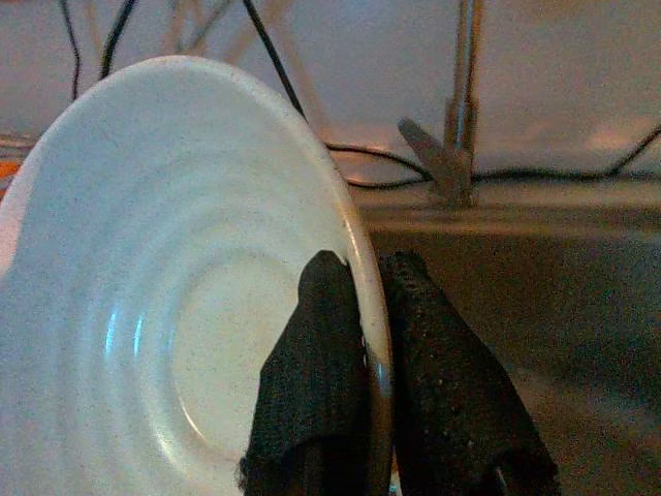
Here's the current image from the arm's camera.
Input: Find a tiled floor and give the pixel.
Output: not in the image
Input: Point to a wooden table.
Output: can't see any wooden table
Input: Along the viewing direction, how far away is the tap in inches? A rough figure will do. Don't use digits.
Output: fourteen inches
